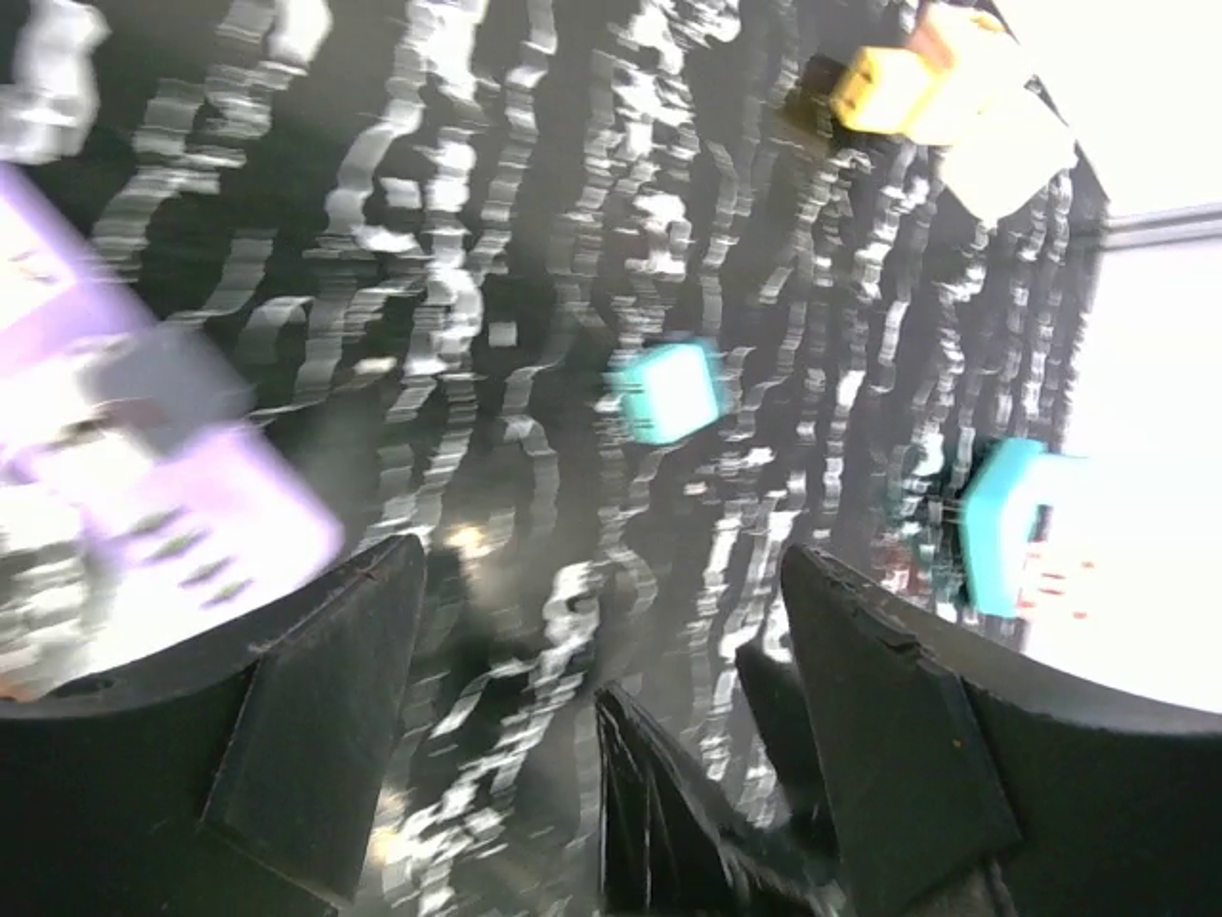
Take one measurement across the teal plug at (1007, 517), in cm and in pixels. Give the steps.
Actual span ≈ 14.1 cm
Edge pixels: (971, 599), (1040, 444)
Span in pixels = √((1040 − 971)² + (599 − 444)²) = 170 px
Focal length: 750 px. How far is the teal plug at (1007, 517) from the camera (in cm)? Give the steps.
Distance from the camera = focal length × actual span / span in pixels = 750 × 14.1 / 170 = 62.2 cm
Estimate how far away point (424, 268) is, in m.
0.30
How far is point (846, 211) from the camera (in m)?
0.48
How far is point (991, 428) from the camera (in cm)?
63.7
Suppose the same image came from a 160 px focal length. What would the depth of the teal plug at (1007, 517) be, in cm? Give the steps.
Distance from the camera = focal length × actual span / span in pixels = 160 × 14.1 / 170 = 13.3 cm
